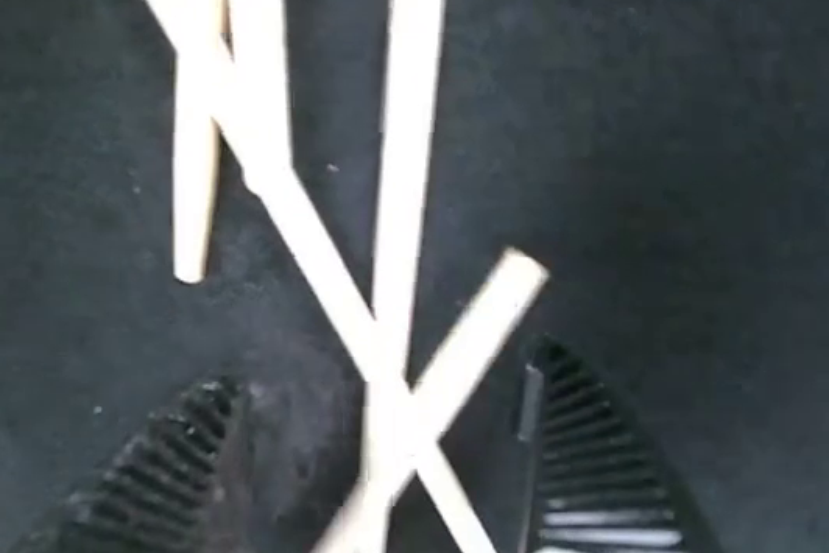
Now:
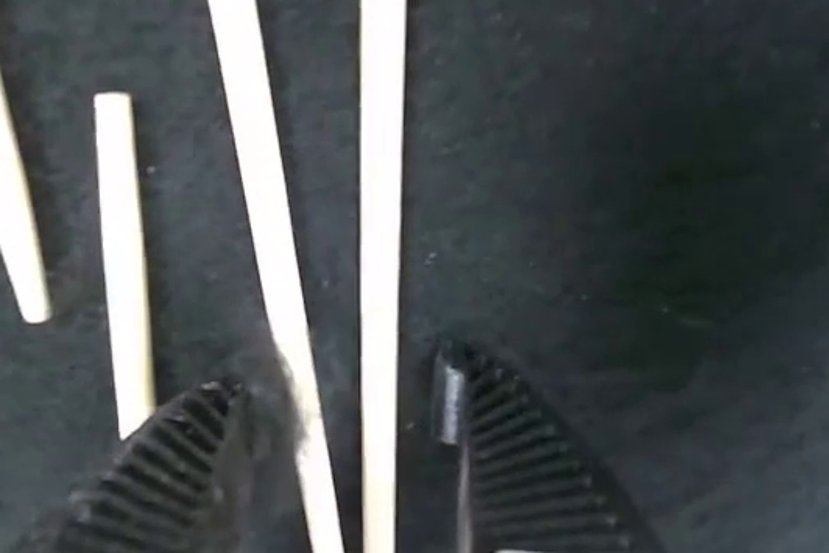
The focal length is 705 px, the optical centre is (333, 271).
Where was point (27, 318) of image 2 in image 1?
[178, 275]
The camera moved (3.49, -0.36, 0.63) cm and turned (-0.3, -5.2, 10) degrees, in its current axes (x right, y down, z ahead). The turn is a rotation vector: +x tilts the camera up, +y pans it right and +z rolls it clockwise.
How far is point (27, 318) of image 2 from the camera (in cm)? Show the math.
Same point in image 1: (178, 275)
Lens distortion: small
Corrected for the turn = (178, 275) rotated by (0.3, 5.2, -10) degrees = (246, 292)
Parallax in x = 246 - 27 = 219 px
Pixels from centre = 246 - 333 = -87 px
Depth = (focal length × move right - pixels from centre × move ahead) / parallax = (705 × 3.49 - (-87) × 0.63) / 219 = (2460.45 - (-54.81)) / 219 = 2515.26 / 219 = 11.5 cm
